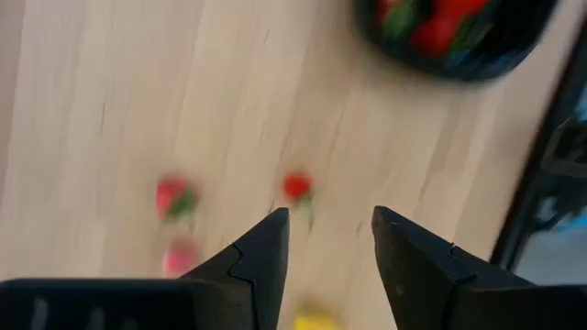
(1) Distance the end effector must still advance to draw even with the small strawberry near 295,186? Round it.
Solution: Something like 0.17m.
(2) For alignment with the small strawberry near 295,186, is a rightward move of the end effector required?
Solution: no
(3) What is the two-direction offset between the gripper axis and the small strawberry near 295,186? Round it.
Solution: It's 0.01m left and 0.06m down in the gripper's frame.
